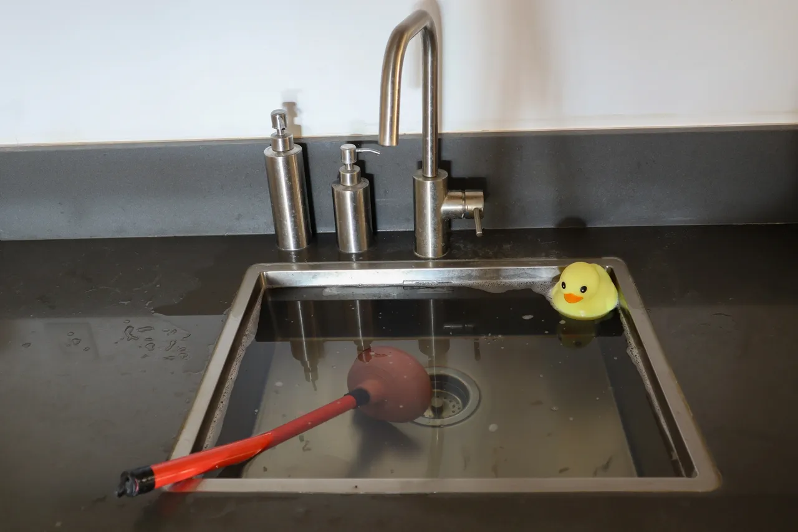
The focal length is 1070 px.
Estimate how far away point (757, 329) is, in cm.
136.8
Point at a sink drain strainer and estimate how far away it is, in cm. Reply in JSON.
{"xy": [449, 398], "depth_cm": 139.4}
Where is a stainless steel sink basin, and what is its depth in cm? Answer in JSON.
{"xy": [475, 370], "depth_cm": 142.6}
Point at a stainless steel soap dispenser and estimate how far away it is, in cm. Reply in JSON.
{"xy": [287, 187], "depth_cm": 150.8}
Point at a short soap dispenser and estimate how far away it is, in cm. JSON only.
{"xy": [352, 202], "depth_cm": 151.4}
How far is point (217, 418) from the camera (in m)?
1.290
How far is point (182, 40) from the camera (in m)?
1.491
